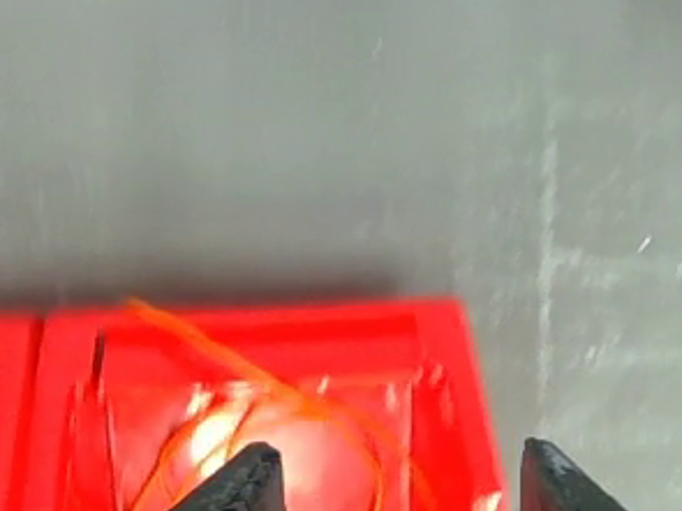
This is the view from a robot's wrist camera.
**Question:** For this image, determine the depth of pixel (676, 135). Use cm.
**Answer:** 29.6

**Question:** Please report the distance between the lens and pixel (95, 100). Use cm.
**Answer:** 27.7

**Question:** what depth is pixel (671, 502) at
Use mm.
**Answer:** 317

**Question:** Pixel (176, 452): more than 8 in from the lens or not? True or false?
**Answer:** True

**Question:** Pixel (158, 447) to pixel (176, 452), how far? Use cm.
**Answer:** 0.6

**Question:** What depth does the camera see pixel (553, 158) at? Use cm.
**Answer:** 29.3

